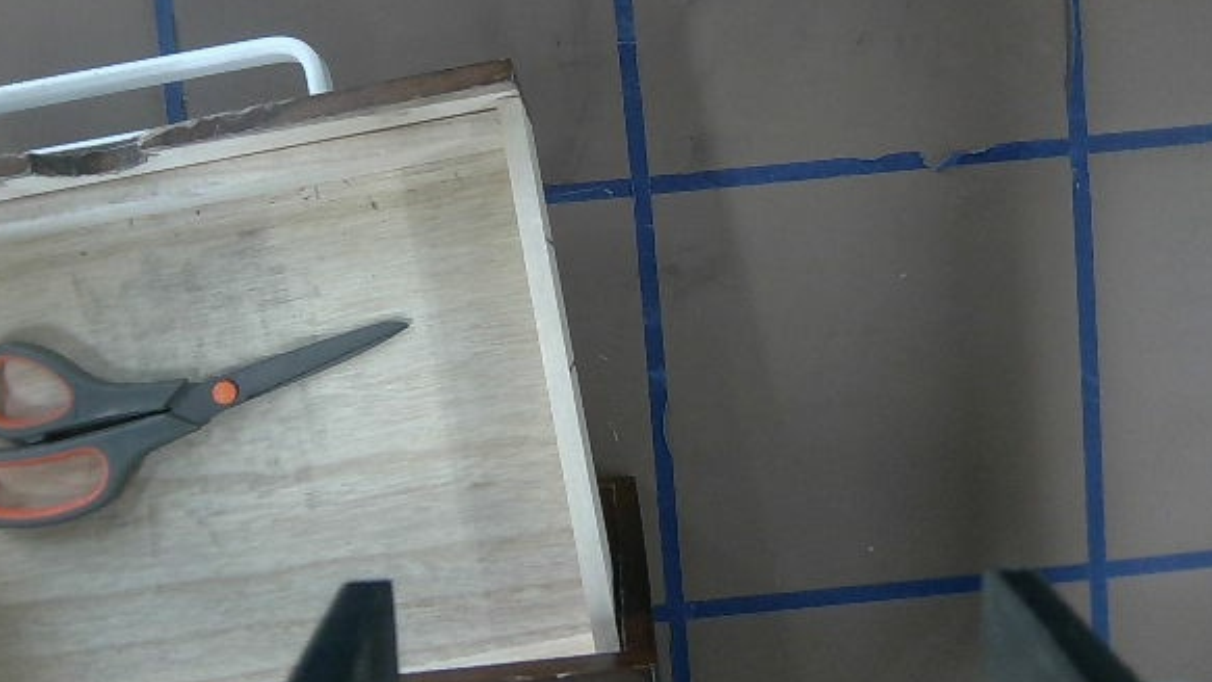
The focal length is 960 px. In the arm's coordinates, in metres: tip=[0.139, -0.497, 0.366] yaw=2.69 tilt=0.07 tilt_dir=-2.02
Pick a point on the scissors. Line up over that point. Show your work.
Scissors: pixel (88, 429)
Where the gripper would land: (636, 331)
Error right in the image: about -0.234 m
Error up in the image: about -0.024 m
Image right, in the arm's axes = (cos(yaw), sin(yaw)) = (cos(2.69), sin(2.69)) = (-0.900, 0.436)
Image up, in the arm's axes = (-sin(yaw), cos(yaw)) = (-0.436, -0.900)
Move = error right * image right + error up * image up = -0.234 * (-0.900, 0.436) + (-0.024) * (-0.436, -0.900) = (0.221, -0.080) m
Goal = tip + move = (0.139, -0.497) + (0.221, -0.080) = (0.360, -0.577) m
Length of the move = sqrt(0.221^2 + (-0.080)^2) = 0.235 m
Lined up before the move (within 0.02 m)? 0.235 >= 0.02, so no
